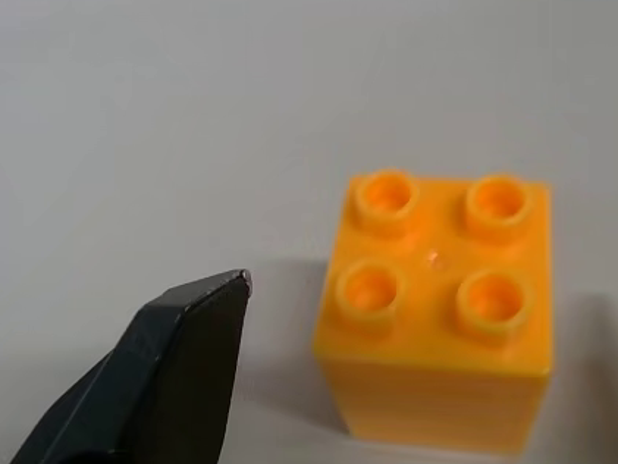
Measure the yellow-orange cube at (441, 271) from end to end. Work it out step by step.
Real size: about 4.3 cm
Opposite edges: (424, 443), (451, 179)
Size in pixels = sqrt((451 - 424)^2 + (443 - 179)^2) = 265 px
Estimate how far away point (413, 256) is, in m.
0.082
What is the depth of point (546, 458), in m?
0.095
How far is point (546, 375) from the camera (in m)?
0.073
